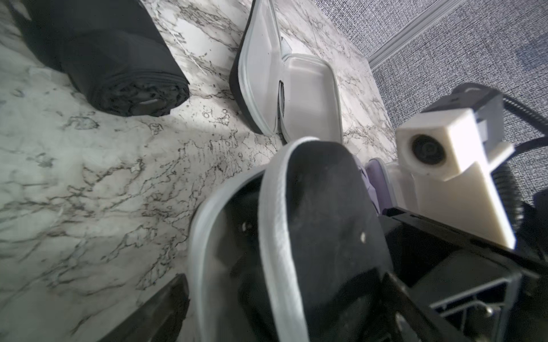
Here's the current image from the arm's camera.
Estimate how far from the lens the surface at 360,68 is. I need it in centimeters. Return JSON.
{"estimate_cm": 60.8}
Which is at less depth: the surface at 287,68 or the surface at 422,32? Return JSON.
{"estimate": "surface at 287,68"}
Would you say the surface at 70,49 is behind the surface at 411,20, depth-wise, from the camera's view? Return JSON.
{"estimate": false}
What is the depth value of the surface at 118,103, in centimeters? Return JSON.
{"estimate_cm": 11.5}
i need the depth for the surface at 408,143
I need it in centimeters. Return JSON.
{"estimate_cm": 11.4}
